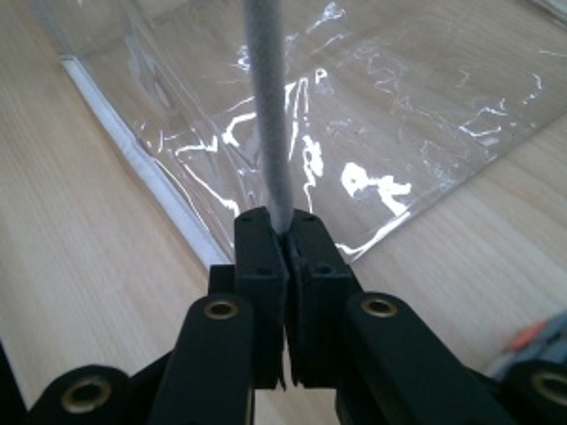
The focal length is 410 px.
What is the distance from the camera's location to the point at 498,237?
0.616ft

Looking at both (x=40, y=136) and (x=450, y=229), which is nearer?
(x=450, y=229)

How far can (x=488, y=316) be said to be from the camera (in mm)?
173

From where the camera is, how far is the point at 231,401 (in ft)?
0.165

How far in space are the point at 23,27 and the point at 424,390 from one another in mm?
314

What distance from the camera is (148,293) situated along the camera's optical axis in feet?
0.576

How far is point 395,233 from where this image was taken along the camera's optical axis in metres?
0.188

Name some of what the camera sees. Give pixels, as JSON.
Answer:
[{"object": "edging strip", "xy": [265, 89]}]

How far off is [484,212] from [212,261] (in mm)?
123

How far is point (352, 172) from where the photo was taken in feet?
0.662

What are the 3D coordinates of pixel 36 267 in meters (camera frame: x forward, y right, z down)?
(0.180, -0.115, 0.026)

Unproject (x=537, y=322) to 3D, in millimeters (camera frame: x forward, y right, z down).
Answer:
(171, 98, 43)

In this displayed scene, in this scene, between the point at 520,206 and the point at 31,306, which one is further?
the point at 520,206

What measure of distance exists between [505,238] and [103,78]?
22.6 centimetres

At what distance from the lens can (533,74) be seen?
0.750 feet

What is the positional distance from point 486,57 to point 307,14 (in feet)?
0.341

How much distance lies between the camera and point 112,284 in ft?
0.582

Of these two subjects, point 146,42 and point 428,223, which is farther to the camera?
point 146,42
